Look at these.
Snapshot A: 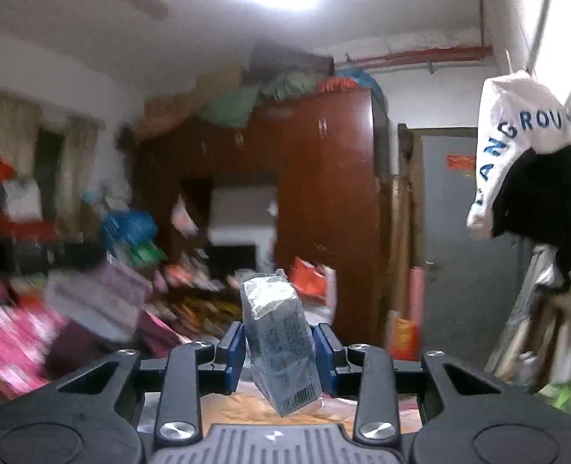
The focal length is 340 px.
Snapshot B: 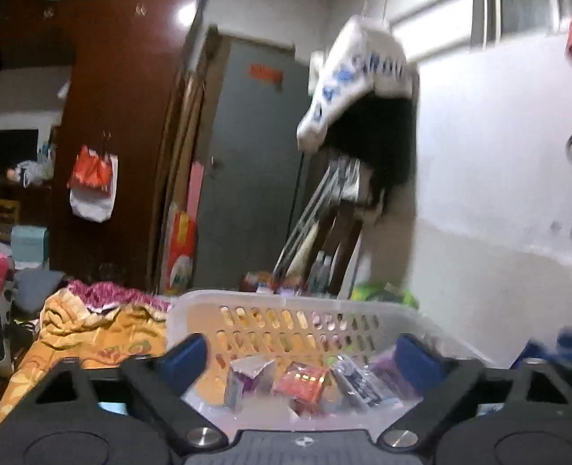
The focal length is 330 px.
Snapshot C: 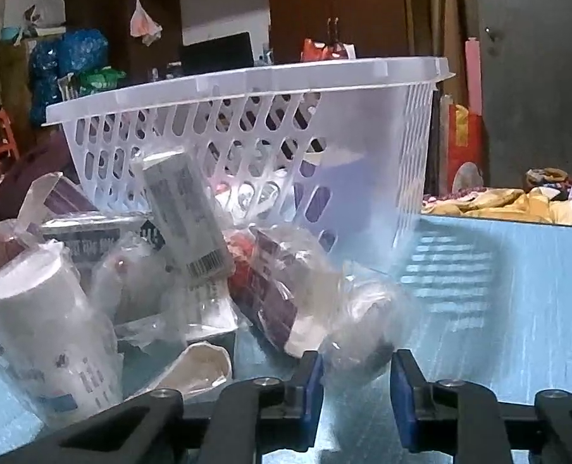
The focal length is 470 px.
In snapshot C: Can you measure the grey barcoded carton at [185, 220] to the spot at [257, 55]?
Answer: 3.04 m
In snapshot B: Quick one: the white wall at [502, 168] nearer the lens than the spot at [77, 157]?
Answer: Yes
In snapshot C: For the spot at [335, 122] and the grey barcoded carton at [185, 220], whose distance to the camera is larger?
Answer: The spot at [335, 122]
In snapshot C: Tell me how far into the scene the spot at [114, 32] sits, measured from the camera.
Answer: 3.05 m
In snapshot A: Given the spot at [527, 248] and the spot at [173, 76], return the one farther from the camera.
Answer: The spot at [173, 76]
